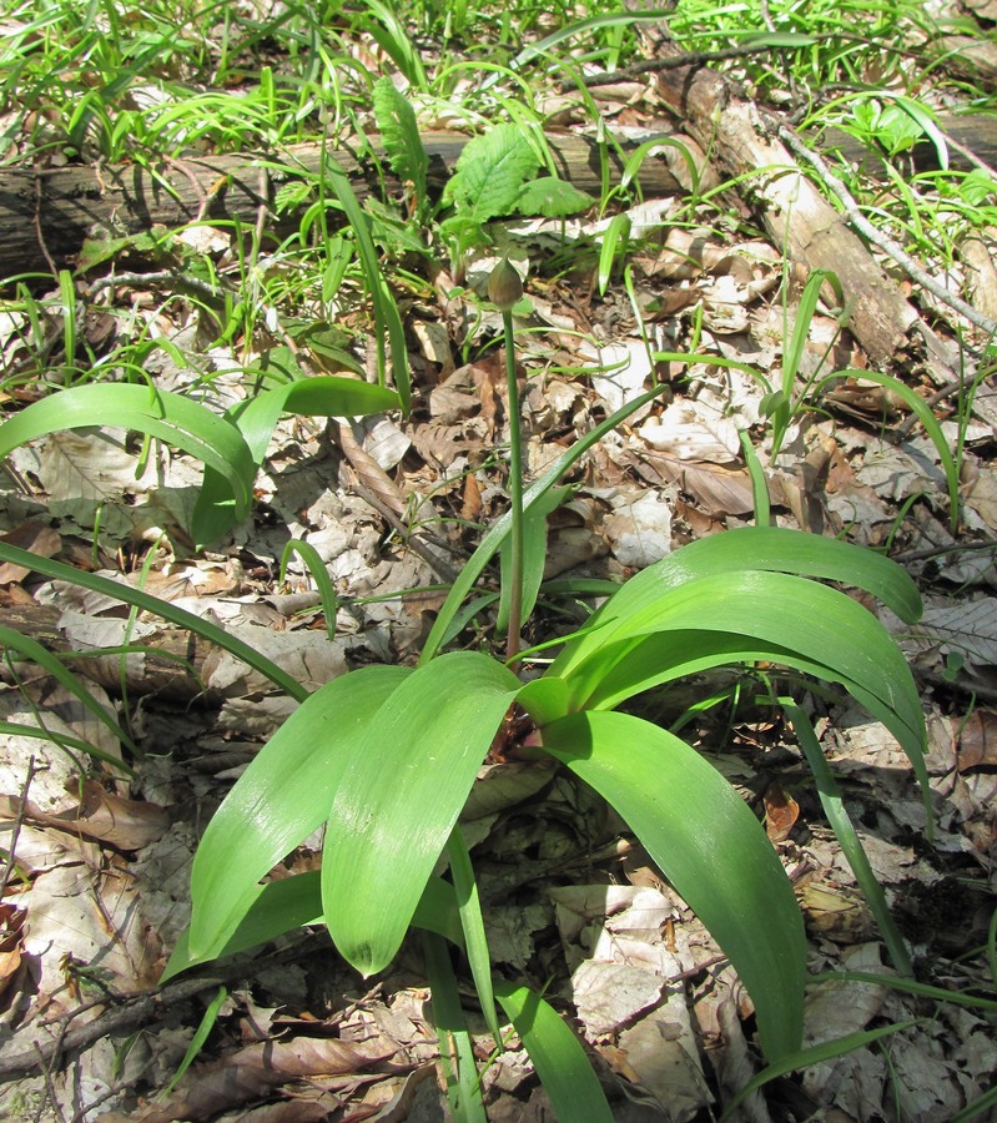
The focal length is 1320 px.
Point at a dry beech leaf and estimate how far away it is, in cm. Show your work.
Position in the image: (836, 912)
Endpoints: (800, 892), (874, 935)
Size in pixels = sqrt((874 - 800)^2 + (935 - 892)^2) = 86 px
Real size: about 5.2 cm
Depth = focal length * real size / size in pixels = 1320 * 5.2 / 86 = 79.8 cm
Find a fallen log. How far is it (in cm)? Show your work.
Position in the image: (802, 216)
Endpoints: (663, 44), (977, 403)
Size in pixels = sqrt((977 - 663)^2 + (403 - 44)^2) = 477 px
Real size: about 44.8 cm
Depth = focal length * real size / size in pixels = 1320 * 44.8 / 477 = 124.0 cm
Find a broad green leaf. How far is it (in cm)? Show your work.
Position in the image: (744, 559)
Endpoints: (554, 661), (894, 562)
Size in pixels = sqrt((894 - 554)^2 + (661 - 562)^2) = 354 px
Real size: about 20.3 cm
Depth = focal length * real size / size in pixels = 1320 * 20.3 / 354 = 75.7 cm
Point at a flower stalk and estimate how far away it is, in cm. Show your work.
Position in the image: (507, 302)
Endpoints: (507, 257), (514, 669)
Size in pixels = sqrt((514 - 507)^2 + (669 - 257)^2) = 412 px
Real size: about 21.5 cm
Depth = focal length * real size / size in pixels = 1320 * 21.5 / 412 = 68.9 cm
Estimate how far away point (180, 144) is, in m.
1.18
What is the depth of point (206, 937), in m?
0.65
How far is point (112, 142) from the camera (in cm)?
112.8
